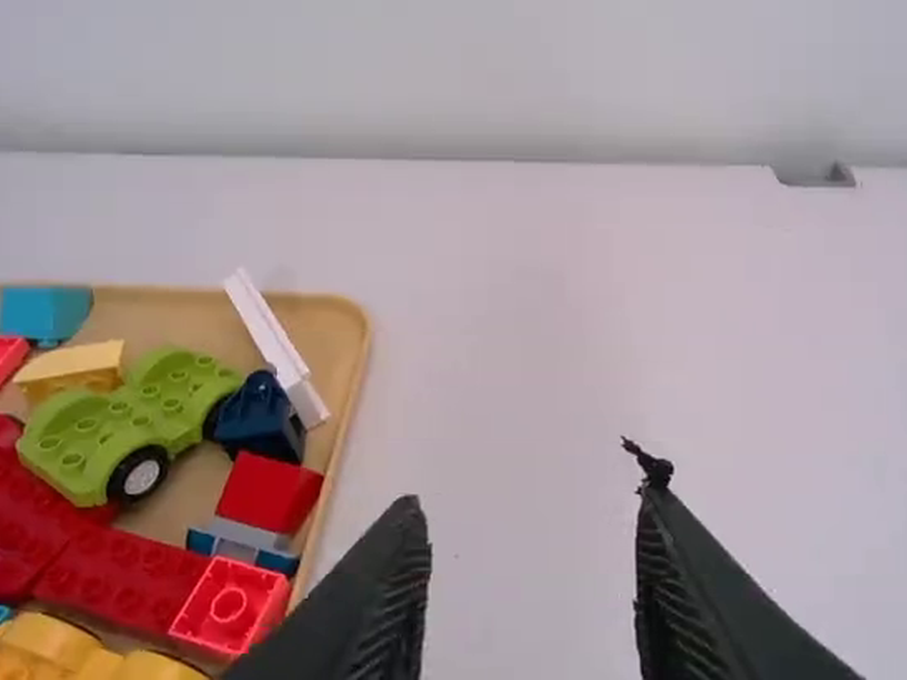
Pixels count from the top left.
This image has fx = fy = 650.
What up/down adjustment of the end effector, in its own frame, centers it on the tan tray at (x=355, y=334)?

Down: 4.9 inches

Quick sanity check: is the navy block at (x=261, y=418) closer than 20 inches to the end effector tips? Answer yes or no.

Yes

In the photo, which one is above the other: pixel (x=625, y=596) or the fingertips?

The fingertips

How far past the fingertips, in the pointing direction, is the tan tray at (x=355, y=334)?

Around 10.6 inches

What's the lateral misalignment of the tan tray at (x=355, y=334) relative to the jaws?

Left: 4.1 inches

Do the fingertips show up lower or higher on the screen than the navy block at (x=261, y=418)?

Lower

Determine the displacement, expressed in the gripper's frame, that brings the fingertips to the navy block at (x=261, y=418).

Left: 5.0 inches; down: 4.7 inches; forward: 7.0 inches

